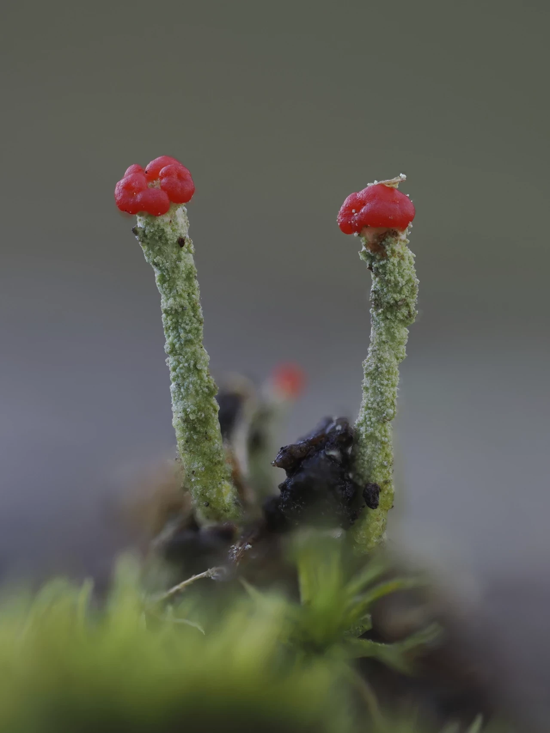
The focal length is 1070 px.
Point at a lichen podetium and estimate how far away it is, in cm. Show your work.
Position in the image: (187, 361)
Edges: (163, 214), (216, 520)
Size in pixels = √((216 − 163)² + (520 − 214)²) = 311 px
Physical size ≈ 1.4 cm
Distance from the camera = focal length × physical size ÷ size in pixels = 1070 × 1.4 ÷ 311 = 4.8 cm
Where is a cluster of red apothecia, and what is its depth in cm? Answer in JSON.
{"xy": [152, 194], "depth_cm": 4.4}
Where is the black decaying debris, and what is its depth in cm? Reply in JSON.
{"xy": [319, 481], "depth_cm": 4.6}
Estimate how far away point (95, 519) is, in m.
0.05
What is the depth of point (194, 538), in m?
0.05
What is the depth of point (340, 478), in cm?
4.7
